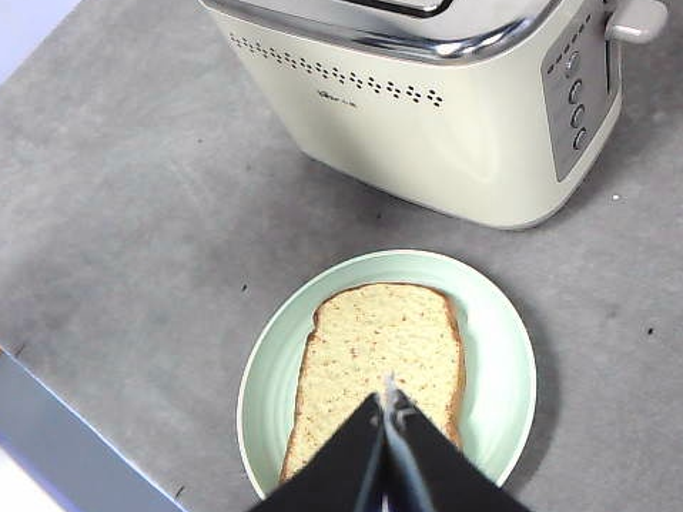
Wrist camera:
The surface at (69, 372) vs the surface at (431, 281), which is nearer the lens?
Going with the surface at (431, 281).

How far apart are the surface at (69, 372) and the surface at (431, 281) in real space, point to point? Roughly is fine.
Straight line: 317 mm.

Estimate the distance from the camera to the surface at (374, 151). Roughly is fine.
452 mm from the camera.

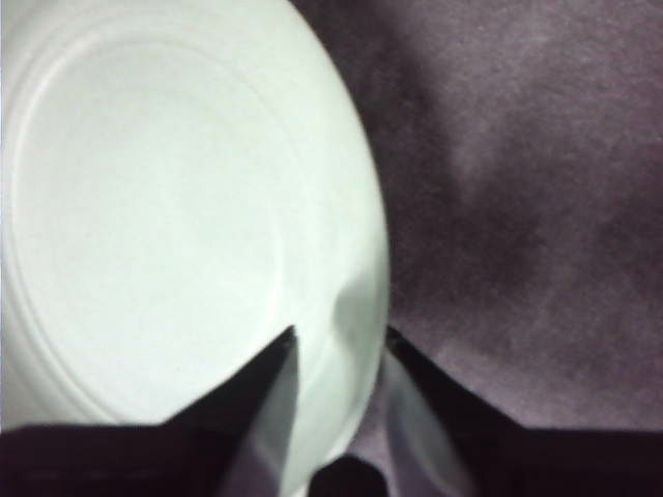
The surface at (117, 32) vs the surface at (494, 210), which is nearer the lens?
Going with the surface at (494, 210).

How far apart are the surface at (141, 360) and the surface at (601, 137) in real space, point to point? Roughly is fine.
Straight line: 170 mm.

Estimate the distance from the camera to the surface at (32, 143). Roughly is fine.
181 mm from the camera.

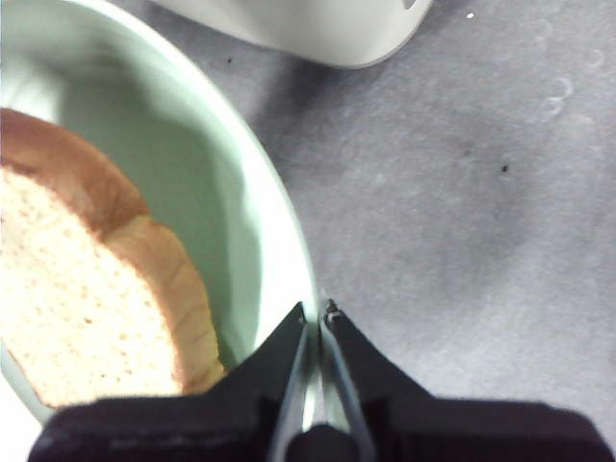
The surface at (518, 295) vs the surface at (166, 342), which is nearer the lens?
Going with the surface at (166, 342).

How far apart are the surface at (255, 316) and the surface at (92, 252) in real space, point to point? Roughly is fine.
Straight line: 60 mm.

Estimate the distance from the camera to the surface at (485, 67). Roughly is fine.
279 mm from the camera.

